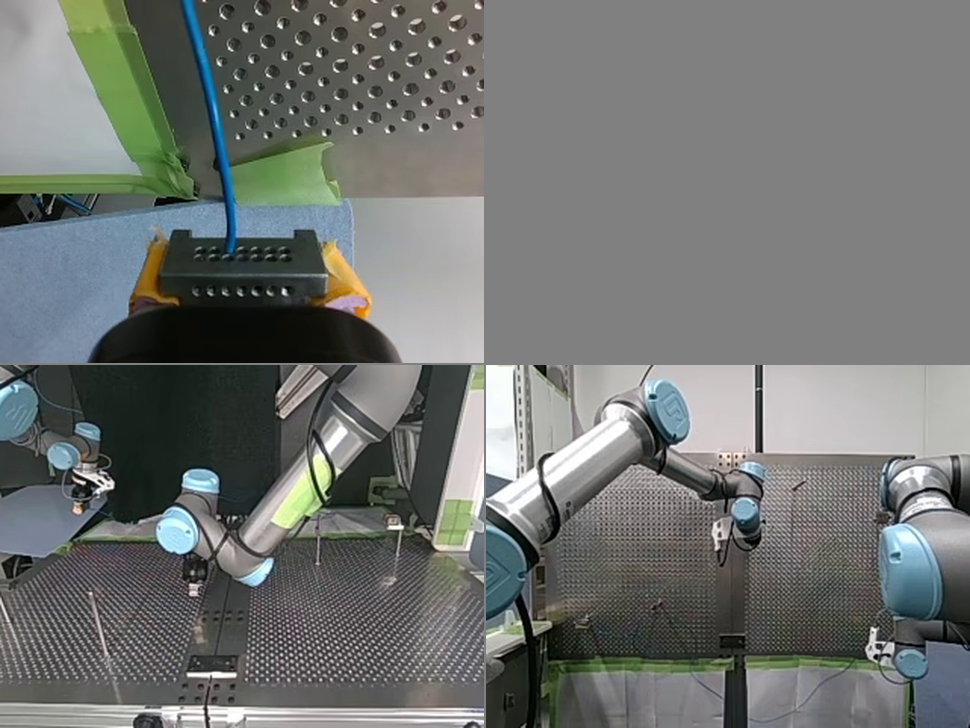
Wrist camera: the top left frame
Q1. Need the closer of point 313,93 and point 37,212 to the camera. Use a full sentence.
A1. Looking at point 313,93 and point 37,212, the camera sits closer to point 313,93.

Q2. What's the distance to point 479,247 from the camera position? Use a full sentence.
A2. Point 479,247 lies at roughly 26.9 in from the camera.

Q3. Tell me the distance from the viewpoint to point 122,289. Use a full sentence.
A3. Relative to the camera, point 122,289 sits at a depth of 16.8 in.

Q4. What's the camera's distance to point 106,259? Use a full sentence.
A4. Point 106,259 is at a depth of 15.9 in.

